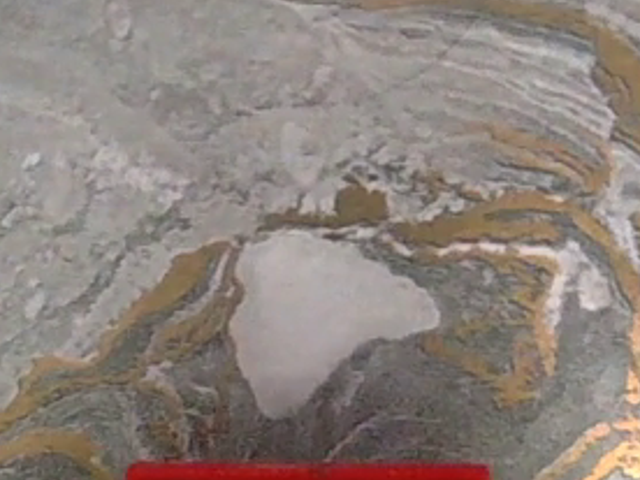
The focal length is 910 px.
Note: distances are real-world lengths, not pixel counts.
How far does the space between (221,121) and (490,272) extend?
0.107 ft

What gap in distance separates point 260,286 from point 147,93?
0.024 meters

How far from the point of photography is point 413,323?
0.317 feet

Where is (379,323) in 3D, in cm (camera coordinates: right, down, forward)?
(0.6, 0.9, 9.7)

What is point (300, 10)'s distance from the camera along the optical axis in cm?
9.6

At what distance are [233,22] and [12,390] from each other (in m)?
0.046

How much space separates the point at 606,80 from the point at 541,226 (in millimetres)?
17

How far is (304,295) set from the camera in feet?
0.317

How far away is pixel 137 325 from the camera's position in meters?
0.096

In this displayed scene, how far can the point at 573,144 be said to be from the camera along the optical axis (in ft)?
0.318

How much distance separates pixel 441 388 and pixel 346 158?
0.026 m

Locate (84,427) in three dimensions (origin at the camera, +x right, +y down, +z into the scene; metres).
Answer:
(-0.025, 0.020, 0.096)

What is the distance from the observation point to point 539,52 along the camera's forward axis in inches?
3.81

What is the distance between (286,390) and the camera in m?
0.096

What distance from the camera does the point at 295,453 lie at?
0.097 meters

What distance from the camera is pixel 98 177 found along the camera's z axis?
0.315 ft

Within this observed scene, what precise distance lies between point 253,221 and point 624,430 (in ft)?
0.148

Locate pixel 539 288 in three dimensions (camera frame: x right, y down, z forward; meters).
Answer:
(0.023, 0.005, 0.097)
